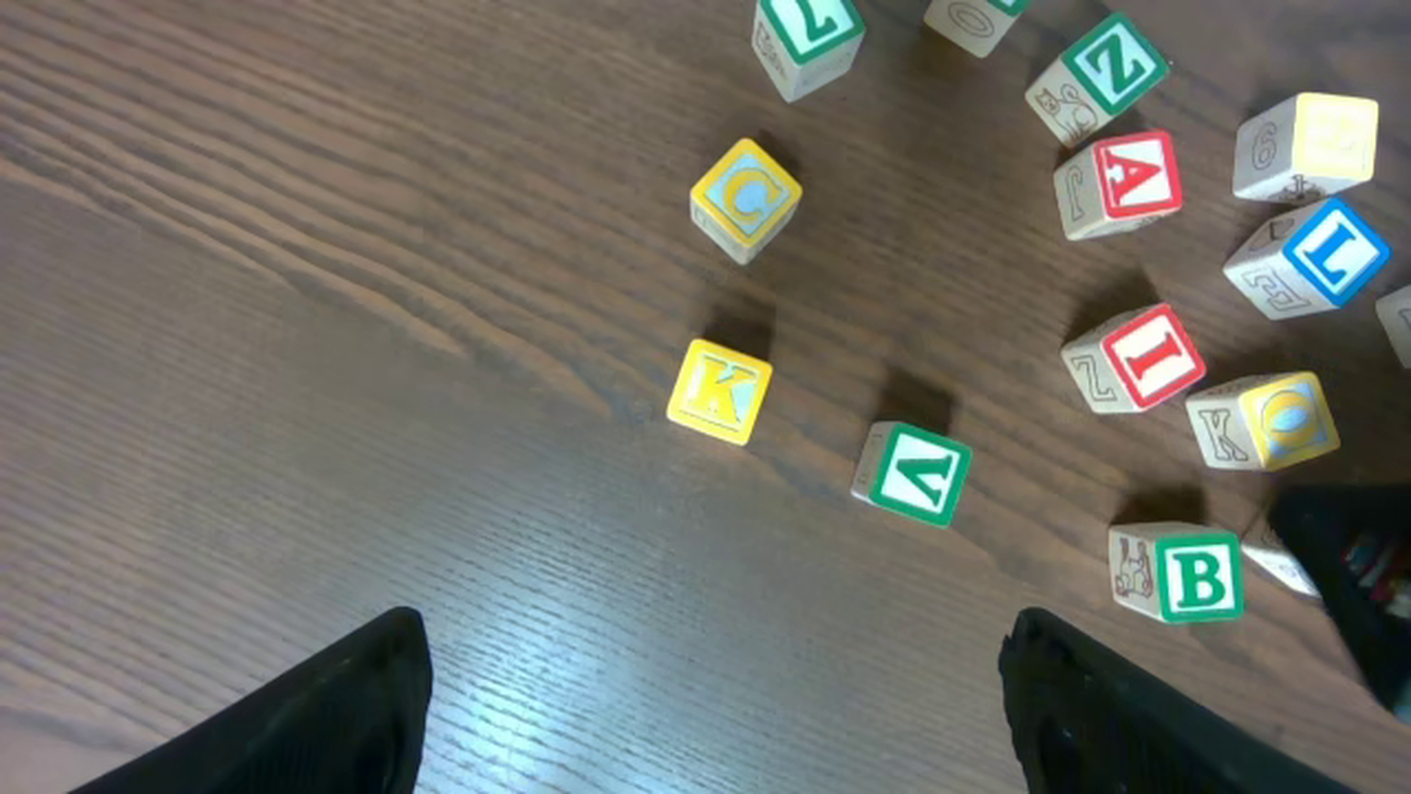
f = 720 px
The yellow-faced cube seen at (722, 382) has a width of 1.1 inches.
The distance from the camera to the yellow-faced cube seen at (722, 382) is 9.8 inches.
